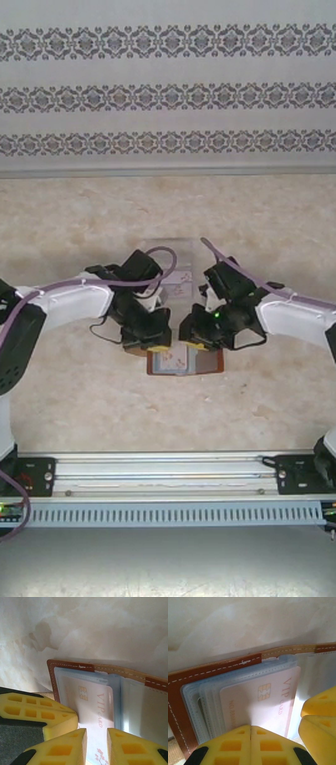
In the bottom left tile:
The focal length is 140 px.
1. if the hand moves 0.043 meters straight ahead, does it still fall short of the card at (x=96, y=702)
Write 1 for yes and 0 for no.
0
